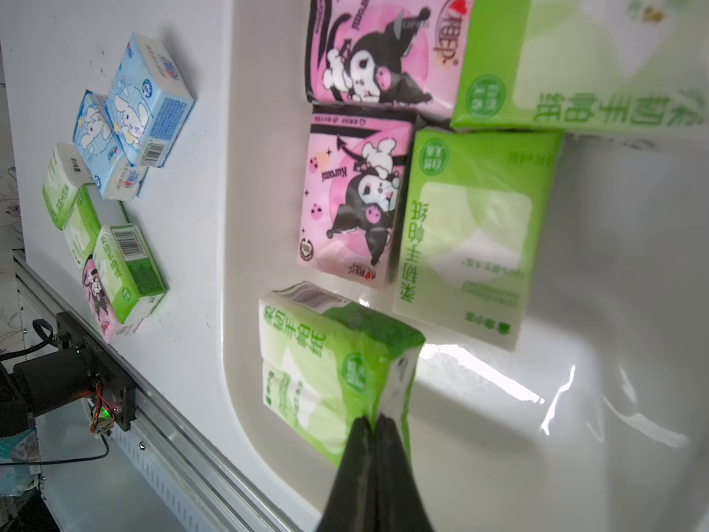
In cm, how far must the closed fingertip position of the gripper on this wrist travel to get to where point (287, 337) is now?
3.9

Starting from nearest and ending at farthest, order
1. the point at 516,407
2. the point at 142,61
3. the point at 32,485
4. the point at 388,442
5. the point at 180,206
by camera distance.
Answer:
the point at 388,442, the point at 516,407, the point at 142,61, the point at 180,206, the point at 32,485

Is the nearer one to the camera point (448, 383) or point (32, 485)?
point (448, 383)

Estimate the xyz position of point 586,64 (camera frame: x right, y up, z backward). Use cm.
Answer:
(6.5, 5.3, -8.1)

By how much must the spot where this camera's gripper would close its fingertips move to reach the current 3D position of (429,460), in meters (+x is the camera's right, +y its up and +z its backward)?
(0.039, -0.053, -0.074)

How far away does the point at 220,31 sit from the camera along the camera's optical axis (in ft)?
0.665

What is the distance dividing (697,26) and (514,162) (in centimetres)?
4.8

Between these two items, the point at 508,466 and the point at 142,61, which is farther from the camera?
the point at 142,61

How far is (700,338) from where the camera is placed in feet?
0.339

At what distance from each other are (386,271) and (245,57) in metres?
0.100

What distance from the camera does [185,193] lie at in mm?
251

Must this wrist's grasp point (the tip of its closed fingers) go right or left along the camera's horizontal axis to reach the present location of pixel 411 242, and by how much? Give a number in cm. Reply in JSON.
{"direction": "right", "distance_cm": 2.0}

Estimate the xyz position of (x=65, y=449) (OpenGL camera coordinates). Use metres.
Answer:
(-0.520, -0.308, -0.555)

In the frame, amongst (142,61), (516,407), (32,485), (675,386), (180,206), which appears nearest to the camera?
(675,386)

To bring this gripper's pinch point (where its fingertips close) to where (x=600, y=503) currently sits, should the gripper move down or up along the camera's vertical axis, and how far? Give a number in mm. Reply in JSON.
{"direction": "down", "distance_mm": 48}

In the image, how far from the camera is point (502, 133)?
4.03 inches

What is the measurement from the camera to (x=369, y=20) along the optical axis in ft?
0.374

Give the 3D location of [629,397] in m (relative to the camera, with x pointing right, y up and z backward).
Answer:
(0.111, -0.049, -0.117)

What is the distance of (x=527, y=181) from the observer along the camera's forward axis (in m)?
0.100

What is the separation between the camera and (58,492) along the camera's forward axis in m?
0.639

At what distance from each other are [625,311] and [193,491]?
404mm

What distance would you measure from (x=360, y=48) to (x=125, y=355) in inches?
15.90

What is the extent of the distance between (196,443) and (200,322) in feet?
0.413

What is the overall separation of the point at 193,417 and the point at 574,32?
1.215ft

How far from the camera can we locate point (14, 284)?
0.536m

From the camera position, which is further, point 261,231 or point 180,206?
point 180,206

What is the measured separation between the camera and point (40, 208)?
1.413ft
